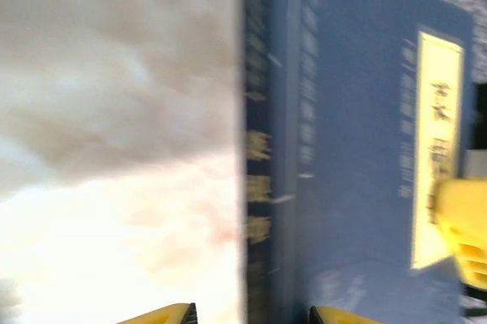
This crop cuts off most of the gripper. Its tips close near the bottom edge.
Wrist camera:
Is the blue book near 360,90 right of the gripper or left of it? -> Right
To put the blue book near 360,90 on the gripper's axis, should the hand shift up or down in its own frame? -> Up
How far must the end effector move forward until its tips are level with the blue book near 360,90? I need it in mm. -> Approximately 42 millimeters
